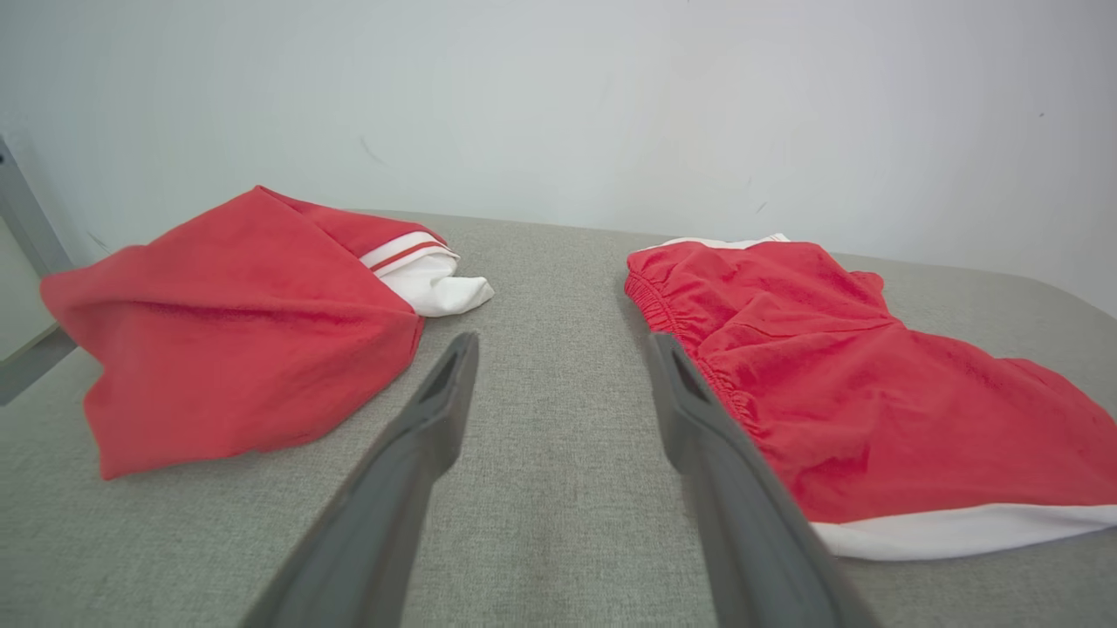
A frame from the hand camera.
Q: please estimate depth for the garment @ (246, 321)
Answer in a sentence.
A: The depth of the garment @ (246, 321) is 194 mm.
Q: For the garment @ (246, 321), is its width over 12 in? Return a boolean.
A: False
